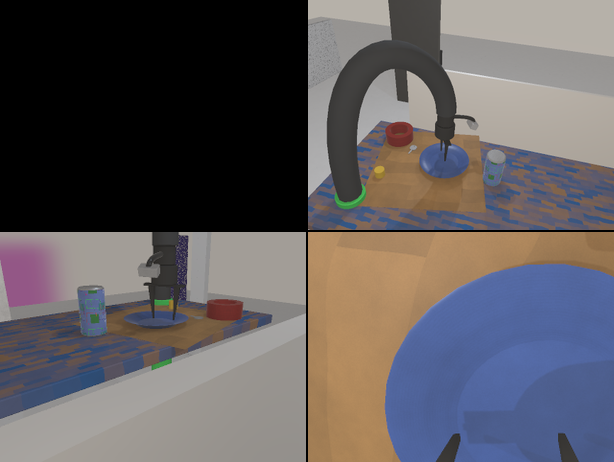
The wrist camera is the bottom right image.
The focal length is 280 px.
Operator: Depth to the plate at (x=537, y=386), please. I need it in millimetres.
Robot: Estimated at 154 mm.
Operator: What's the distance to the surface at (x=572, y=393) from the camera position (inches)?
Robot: Estimated at 6.0 in.
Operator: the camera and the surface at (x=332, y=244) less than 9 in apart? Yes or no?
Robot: Yes.
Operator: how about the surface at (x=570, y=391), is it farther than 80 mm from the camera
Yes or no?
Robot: Yes.
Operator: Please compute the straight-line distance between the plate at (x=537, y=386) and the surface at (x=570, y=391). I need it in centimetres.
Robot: Around 2.0 cm.
